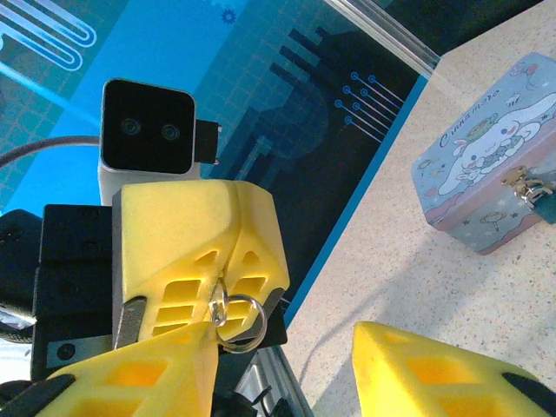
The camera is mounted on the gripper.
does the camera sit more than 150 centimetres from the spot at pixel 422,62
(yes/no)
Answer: No
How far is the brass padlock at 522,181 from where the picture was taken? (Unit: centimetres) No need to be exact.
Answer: Around 30 centimetres
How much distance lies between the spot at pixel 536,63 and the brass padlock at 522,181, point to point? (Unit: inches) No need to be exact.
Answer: Around 5 inches
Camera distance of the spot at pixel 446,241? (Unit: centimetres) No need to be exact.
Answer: Around 43 centimetres
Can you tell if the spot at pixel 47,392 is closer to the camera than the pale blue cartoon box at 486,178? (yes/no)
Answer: Yes
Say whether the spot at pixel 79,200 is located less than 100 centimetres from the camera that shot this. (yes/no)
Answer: Yes
